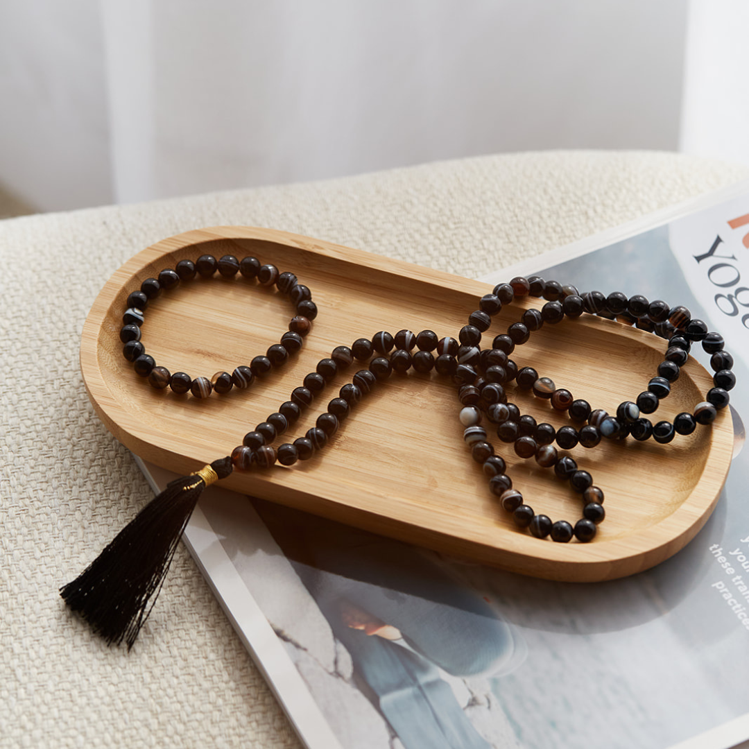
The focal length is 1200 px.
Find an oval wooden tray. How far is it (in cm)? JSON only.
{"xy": [404, 411], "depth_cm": 43.8}
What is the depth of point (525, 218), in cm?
50.5
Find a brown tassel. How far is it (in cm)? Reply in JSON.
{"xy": [138, 560], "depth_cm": 40.4}
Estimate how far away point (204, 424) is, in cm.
43.3
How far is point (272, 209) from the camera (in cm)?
51.7
